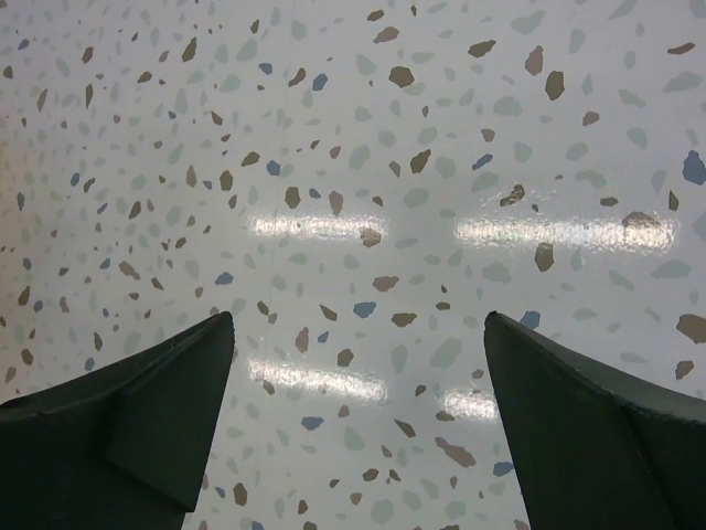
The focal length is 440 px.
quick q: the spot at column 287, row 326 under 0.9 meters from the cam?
Yes

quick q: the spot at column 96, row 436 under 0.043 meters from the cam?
No

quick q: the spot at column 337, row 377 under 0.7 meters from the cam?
Yes

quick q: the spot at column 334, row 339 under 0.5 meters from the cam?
Yes

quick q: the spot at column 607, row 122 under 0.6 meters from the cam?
Yes

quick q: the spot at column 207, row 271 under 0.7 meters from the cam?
Yes

